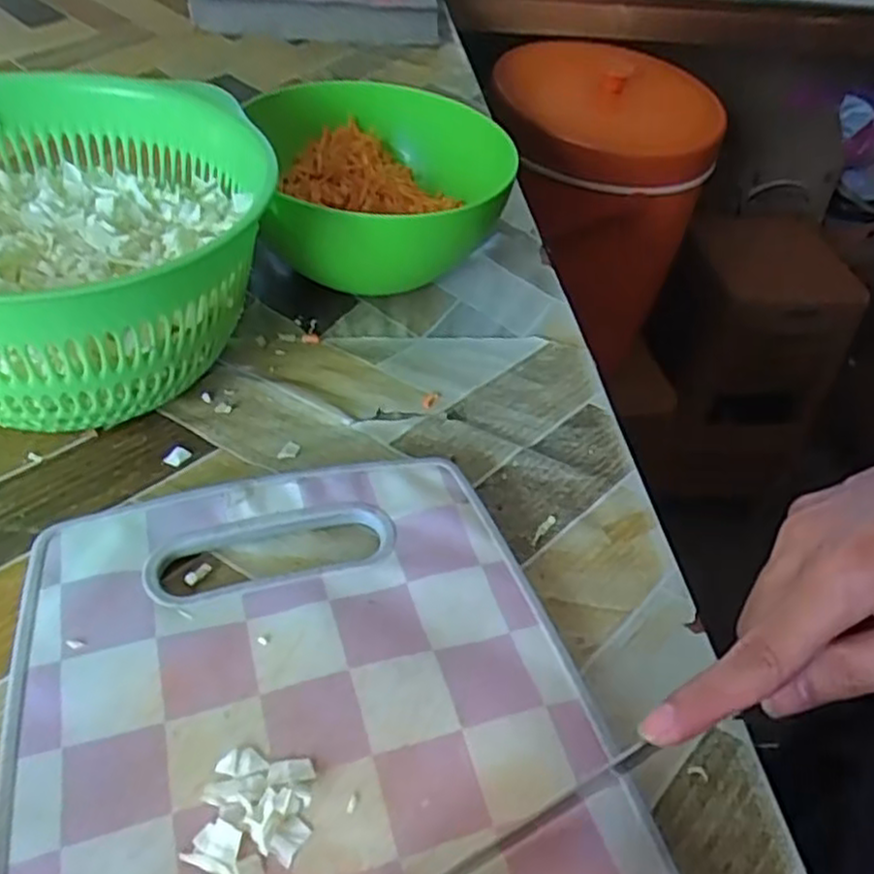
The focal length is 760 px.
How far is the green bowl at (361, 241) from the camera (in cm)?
51.5
